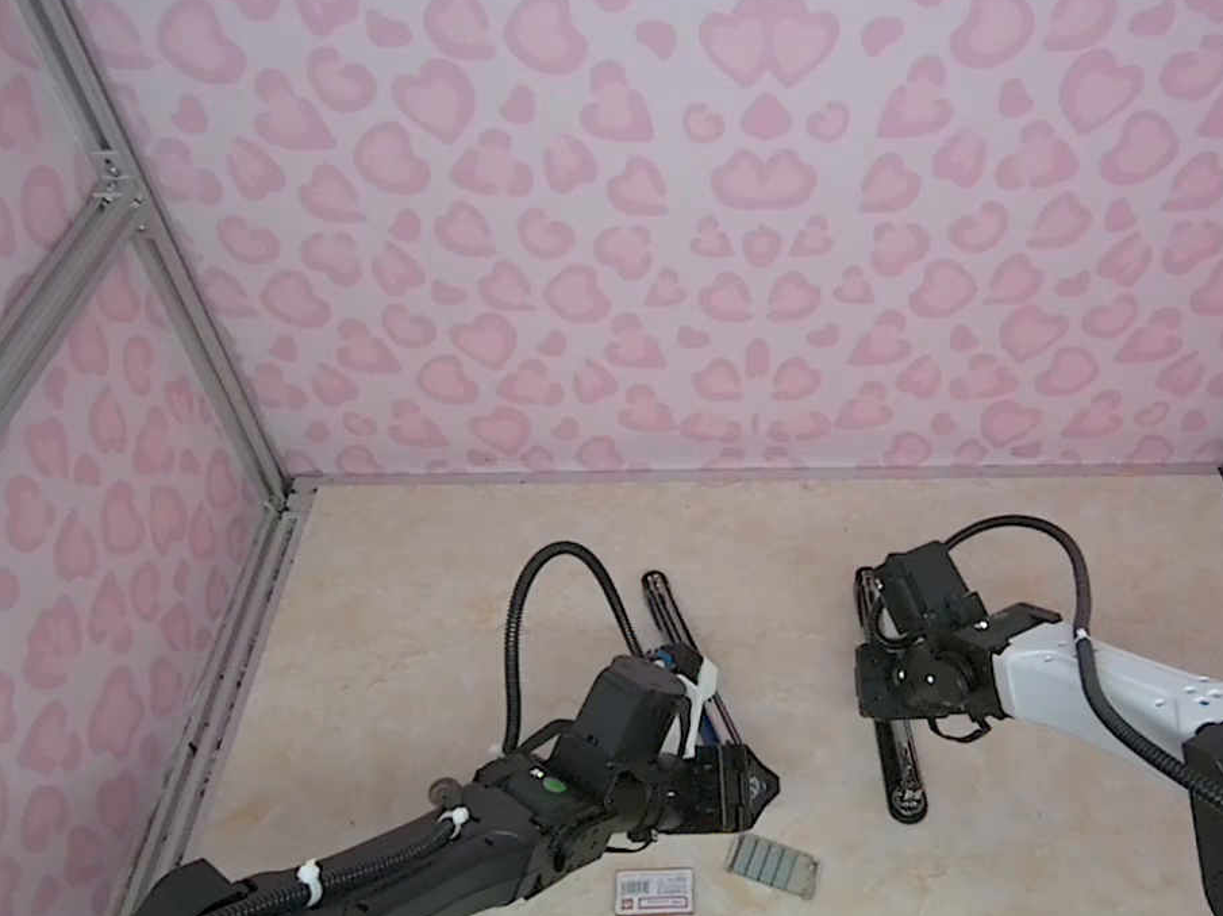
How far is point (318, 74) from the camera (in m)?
0.897
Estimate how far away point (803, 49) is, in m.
0.891
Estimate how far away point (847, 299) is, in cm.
108.0
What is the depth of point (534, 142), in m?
0.945
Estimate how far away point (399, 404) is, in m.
1.173
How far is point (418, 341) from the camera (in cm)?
110.6
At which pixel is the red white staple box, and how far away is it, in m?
(638, 892), 0.888 m
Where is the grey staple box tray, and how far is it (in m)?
(773, 863), 0.918 m
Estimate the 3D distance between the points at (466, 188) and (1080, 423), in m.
0.749
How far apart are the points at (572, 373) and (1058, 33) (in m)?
0.585
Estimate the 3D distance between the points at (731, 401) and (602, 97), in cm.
37.0
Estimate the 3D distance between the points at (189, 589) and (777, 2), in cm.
83.2
